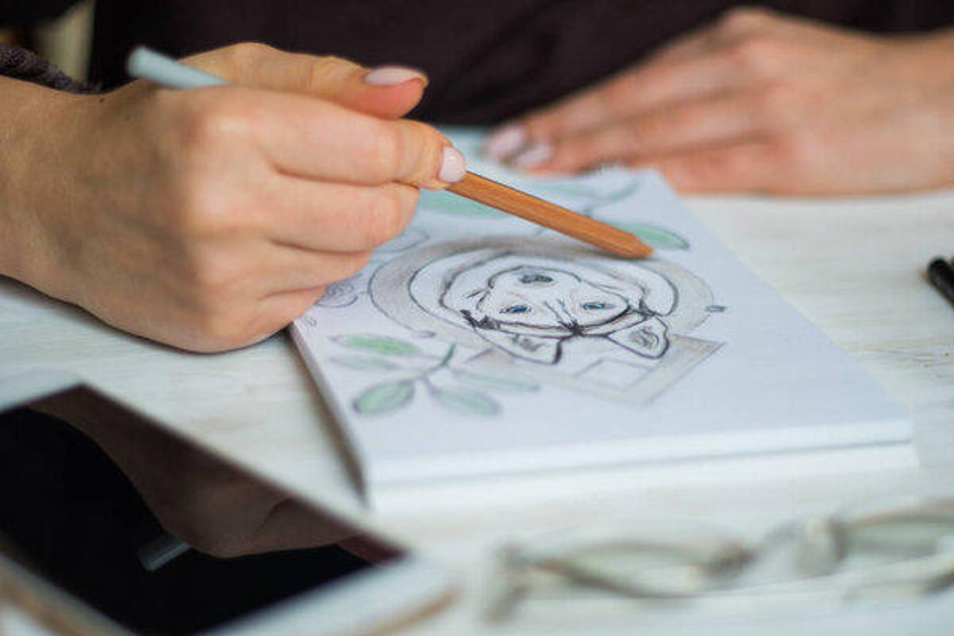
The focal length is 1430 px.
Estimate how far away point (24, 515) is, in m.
0.338
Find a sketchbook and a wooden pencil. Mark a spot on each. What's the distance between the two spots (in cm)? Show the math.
Sketchbook: at (573, 345), depth ≈ 39.8 cm
Wooden pencil: at (550, 215), depth ≈ 43.0 cm
Gap in the image plane ≈ 3.9 cm
Depth gap = 43.0 − 39.8 = 3.2 cm
Distance = √(gap in the image plane² + depth gap²) = √(3.9² + 3.2²) = 5.0 cm
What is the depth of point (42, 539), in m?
0.331
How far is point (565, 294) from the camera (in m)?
0.429
